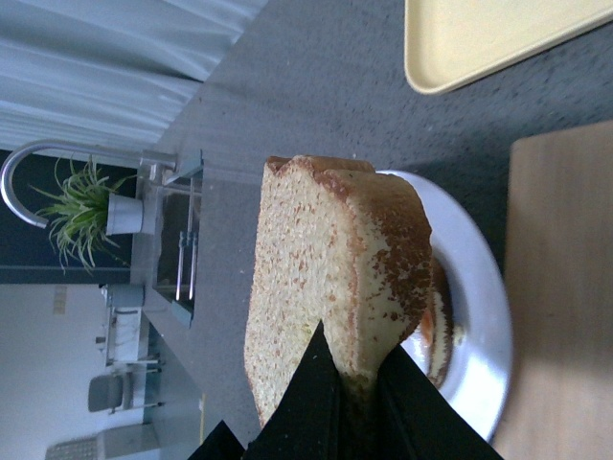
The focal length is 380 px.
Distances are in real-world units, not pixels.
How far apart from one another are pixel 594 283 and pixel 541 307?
0.97 inches

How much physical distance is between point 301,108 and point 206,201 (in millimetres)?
394

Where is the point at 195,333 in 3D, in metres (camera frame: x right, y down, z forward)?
(-0.229, 0.205, 0.786)

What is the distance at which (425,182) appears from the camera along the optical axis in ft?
0.721

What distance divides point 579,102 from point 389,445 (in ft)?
0.621

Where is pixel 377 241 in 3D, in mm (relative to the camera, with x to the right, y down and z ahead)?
(14, 1, 75)

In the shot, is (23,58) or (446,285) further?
(23,58)

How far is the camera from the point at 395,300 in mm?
74

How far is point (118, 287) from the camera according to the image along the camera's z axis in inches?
56.94

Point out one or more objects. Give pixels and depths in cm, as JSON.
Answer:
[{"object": "plate", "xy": [479, 307], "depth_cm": 19.2}]

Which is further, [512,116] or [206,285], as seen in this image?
[206,285]

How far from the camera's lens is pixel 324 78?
39.9 centimetres

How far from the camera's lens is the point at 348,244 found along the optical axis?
7.7cm

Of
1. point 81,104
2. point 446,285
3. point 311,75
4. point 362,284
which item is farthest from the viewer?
point 81,104

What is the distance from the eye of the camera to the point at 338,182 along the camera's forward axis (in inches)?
3.48

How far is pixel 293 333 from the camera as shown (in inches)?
4.80

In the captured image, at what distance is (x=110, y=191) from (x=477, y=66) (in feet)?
5.217

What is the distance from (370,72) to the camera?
1.086 feet
